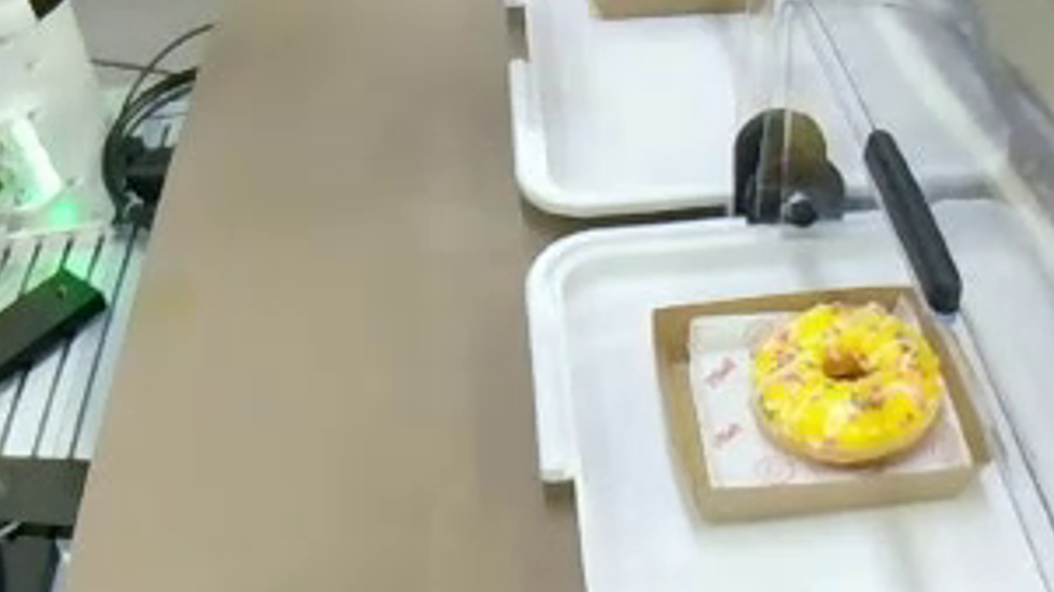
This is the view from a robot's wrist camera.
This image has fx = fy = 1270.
[request] How much jaw opening does the yellow donut require in centimetres? No need to be exact.
[reply] 9cm
[request] How far does the camera sit from the yellow donut in centimetres? No need to be exact.
[reply] 61cm
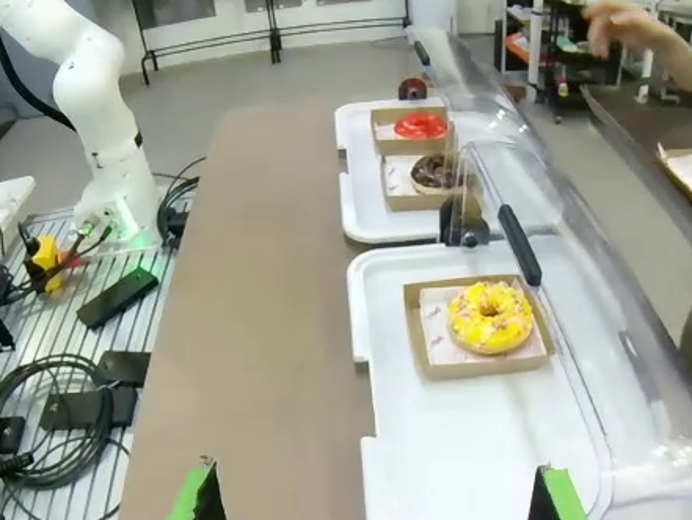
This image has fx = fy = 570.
[request] How far does the camera sit from the yellow donut in centimetres? No need to be exact.
[reply] 60cm
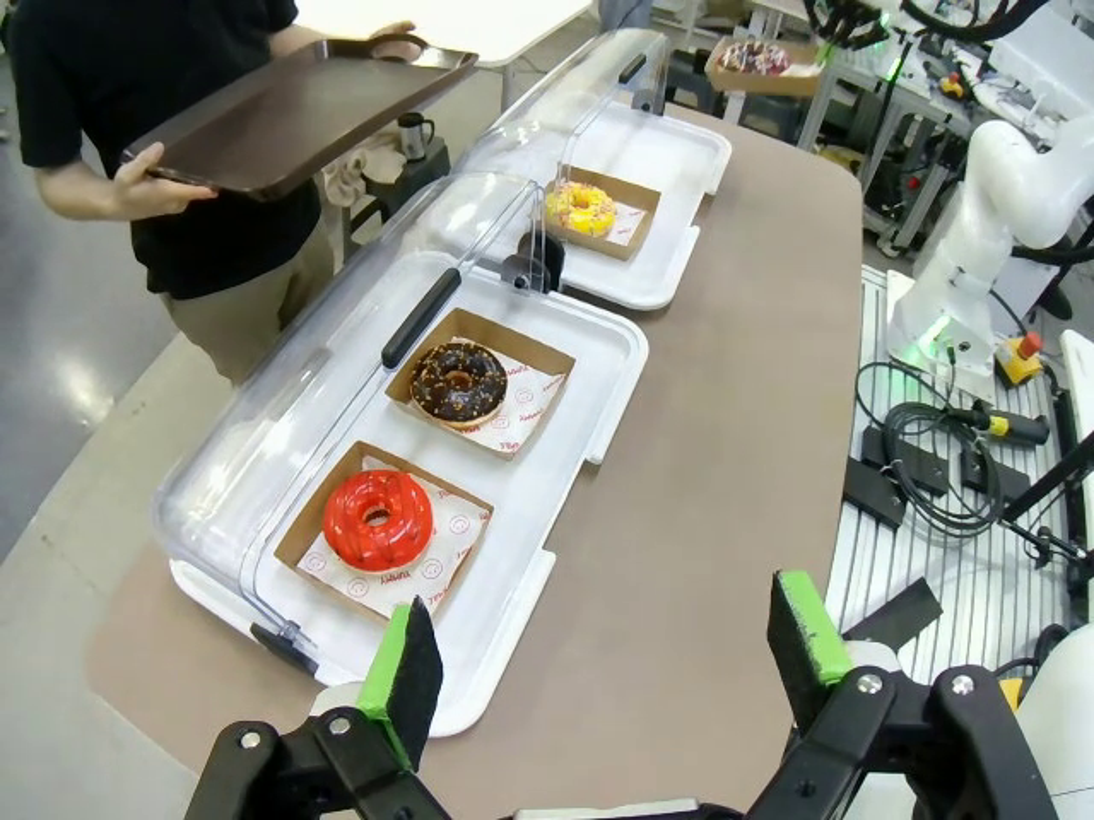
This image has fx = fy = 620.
[request] How far does the camera sit from the chocolate donut at 462,380 in centimetres? No need to be exact.
[reply] 59cm
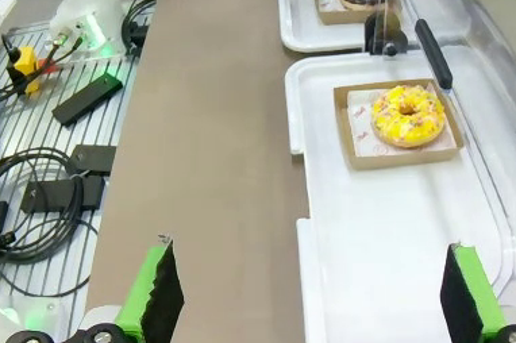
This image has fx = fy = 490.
[request] How far does the camera sit from the yellow donut in centimetres? No need to be exact.
[reply] 60cm
